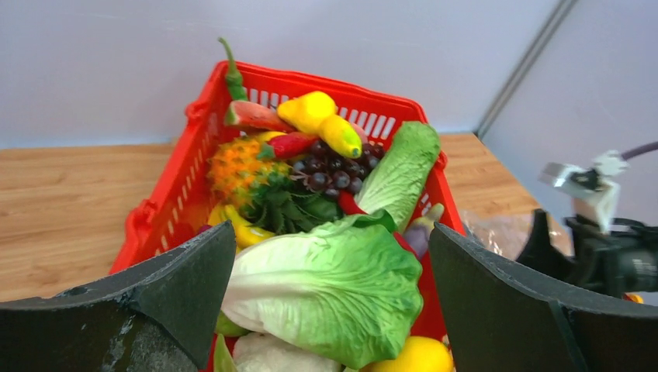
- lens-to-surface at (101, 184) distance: 57.1 cm
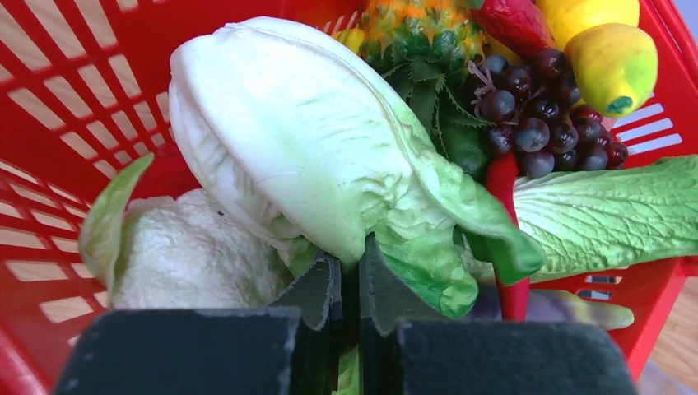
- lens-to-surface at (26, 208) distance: 15.4 cm
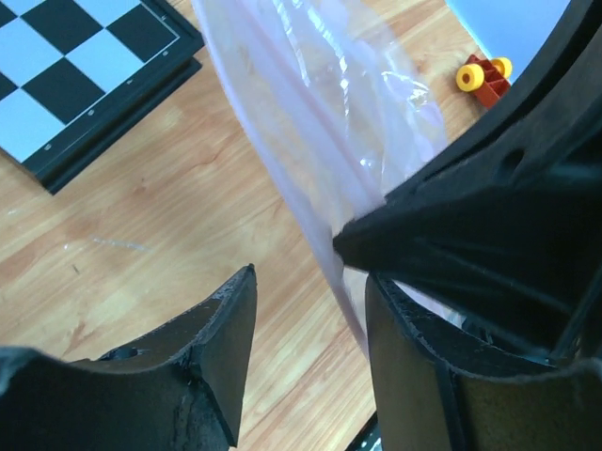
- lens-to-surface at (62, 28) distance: 28.0 cm
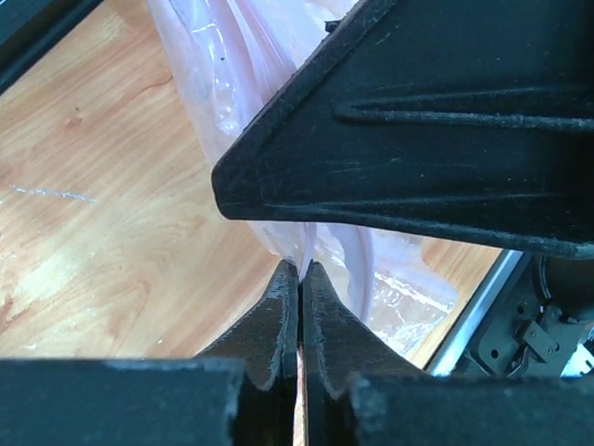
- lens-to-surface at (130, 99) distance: 29.0 cm
